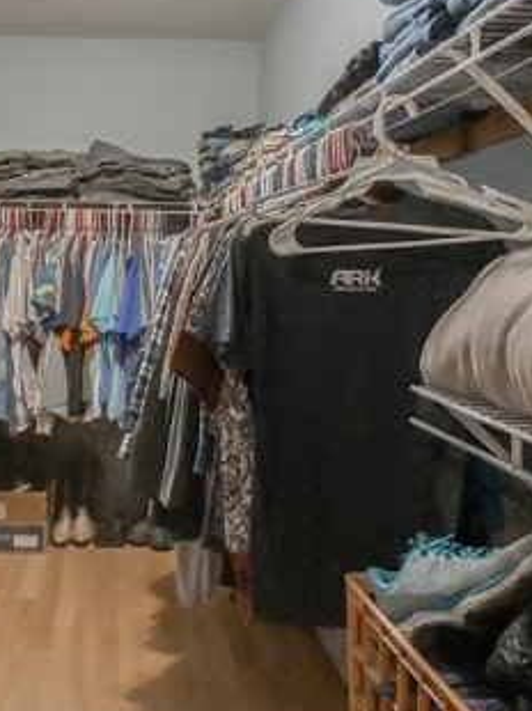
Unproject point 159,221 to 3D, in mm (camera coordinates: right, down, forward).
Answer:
(-497, -617, 3783)

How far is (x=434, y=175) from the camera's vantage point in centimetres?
150

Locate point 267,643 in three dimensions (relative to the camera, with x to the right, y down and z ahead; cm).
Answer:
(-1, 91, 270)

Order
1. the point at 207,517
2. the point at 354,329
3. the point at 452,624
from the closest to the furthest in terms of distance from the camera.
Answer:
the point at 452,624 < the point at 354,329 < the point at 207,517

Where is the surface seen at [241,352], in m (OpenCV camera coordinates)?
(-0.05, -0.01, 1.53)

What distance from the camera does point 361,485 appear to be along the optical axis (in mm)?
1520

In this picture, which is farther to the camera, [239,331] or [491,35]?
[239,331]

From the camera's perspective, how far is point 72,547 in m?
3.66

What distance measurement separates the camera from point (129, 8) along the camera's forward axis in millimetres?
3693

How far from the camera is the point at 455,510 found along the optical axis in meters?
1.56

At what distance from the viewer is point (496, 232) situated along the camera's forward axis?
1486mm

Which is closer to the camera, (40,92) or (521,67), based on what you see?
(521,67)

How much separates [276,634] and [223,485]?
1130 mm

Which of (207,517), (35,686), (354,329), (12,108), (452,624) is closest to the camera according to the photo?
(452,624)

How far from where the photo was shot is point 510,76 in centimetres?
140

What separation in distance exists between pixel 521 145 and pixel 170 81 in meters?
2.99

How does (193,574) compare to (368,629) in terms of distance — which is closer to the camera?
(368,629)

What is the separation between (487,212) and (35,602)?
228 centimetres

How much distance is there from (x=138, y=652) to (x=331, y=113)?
1737mm

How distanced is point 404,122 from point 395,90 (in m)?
0.23

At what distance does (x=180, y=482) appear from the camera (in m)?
1.99

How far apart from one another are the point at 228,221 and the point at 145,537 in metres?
2.00

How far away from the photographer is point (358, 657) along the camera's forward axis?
52.2 inches
